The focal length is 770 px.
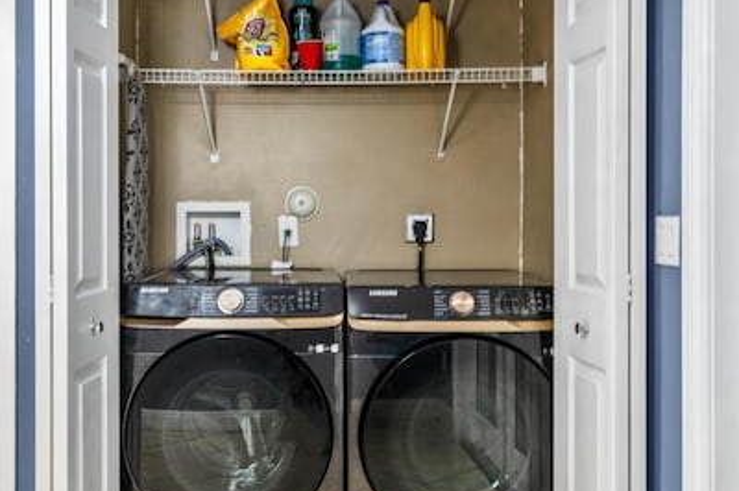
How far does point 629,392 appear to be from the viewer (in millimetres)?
1815

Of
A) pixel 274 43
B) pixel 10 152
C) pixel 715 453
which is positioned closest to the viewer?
pixel 715 453

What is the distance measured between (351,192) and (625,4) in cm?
130

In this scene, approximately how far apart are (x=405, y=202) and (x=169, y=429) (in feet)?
3.95

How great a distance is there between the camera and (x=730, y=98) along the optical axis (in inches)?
63.3

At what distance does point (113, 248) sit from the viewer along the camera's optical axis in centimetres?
209

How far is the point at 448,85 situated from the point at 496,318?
1000 millimetres

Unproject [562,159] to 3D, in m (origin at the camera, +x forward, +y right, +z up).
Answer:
(2.12, 0.51, 0.23)

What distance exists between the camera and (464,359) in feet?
7.37

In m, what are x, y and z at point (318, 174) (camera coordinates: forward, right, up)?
(2.85, -0.19, 0.26)

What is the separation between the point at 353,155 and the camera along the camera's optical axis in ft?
9.38

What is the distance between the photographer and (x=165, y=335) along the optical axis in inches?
86.3

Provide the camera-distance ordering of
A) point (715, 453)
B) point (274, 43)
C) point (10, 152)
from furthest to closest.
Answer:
point (274, 43) > point (10, 152) > point (715, 453)

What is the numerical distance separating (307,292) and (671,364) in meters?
0.98

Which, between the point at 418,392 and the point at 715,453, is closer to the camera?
the point at 715,453

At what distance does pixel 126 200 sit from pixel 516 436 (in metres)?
1.35

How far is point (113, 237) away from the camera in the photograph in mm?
2089

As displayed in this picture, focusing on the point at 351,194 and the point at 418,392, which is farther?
the point at 351,194

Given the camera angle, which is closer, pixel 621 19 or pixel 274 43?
pixel 621 19

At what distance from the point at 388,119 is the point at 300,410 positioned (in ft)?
3.84

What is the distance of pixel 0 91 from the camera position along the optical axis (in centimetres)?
191

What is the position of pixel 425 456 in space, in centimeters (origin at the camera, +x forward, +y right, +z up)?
(224, 16, -60)

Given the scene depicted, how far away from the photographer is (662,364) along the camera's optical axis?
180 cm
